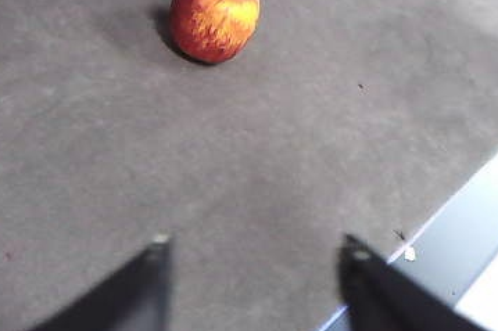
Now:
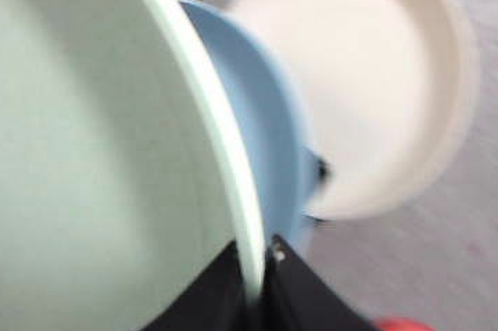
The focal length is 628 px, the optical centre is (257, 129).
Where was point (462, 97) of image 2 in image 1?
out of view
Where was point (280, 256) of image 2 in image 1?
on the gripper
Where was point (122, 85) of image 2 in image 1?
out of view
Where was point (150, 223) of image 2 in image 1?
out of view
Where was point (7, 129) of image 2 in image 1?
out of view
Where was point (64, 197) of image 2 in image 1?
out of view
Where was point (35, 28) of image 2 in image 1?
out of view
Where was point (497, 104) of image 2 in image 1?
out of view
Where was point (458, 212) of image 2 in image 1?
out of view
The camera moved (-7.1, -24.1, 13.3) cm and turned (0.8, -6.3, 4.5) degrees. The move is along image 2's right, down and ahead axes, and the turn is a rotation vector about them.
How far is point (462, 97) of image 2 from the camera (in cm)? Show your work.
Same point in image 1: out of view, so can't triangulate
Depth ≈ 42.0 cm
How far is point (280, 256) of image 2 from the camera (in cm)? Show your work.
Same point in image 1: it moves with the camera, so can't triangulate
Depth ≈ 11.8 cm
